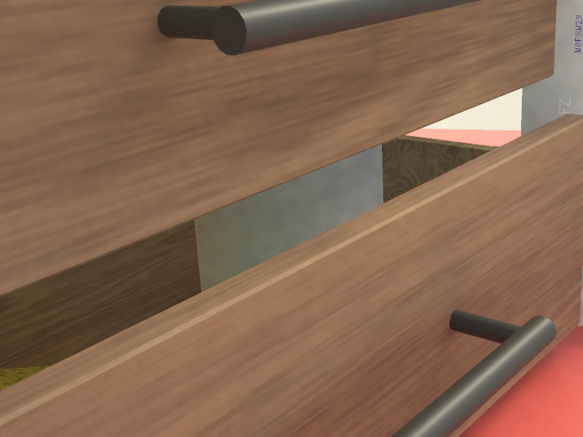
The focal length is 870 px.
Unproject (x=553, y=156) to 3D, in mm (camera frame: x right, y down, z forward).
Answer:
(112, -27, 370)

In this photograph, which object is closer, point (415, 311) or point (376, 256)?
point (376, 256)

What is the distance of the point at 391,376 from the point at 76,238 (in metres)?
0.133

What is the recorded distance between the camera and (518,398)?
39.6 centimetres

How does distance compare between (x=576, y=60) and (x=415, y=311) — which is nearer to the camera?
(x=415, y=311)

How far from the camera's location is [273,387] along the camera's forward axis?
0.244 m

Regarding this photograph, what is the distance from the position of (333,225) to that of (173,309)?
155 millimetres

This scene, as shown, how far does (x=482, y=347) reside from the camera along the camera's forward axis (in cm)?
34.7

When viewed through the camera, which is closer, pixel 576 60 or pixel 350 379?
pixel 350 379

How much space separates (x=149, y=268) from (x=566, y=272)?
227mm

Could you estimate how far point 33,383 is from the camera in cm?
18.9

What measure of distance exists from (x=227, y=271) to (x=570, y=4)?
20.5cm

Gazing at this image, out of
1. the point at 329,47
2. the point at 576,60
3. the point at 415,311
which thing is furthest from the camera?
the point at 576,60

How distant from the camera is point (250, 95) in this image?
244mm

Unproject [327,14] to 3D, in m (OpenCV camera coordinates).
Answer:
(0.009, -0.049, 0.208)

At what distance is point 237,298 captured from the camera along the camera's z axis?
0.744 ft

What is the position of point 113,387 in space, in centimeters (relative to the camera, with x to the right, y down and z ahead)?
(-4.1, 3.8, 19.8)

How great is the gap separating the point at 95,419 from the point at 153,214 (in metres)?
0.055

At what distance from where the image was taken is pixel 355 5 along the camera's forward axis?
0.216 m

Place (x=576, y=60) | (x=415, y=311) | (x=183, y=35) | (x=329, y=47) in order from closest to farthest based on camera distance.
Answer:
(x=183, y=35) < (x=329, y=47) < (x=415, y=311) < (x=576, y=60)

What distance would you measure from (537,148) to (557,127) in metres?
0.029

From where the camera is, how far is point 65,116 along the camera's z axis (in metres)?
0.198

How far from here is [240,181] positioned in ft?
0.810
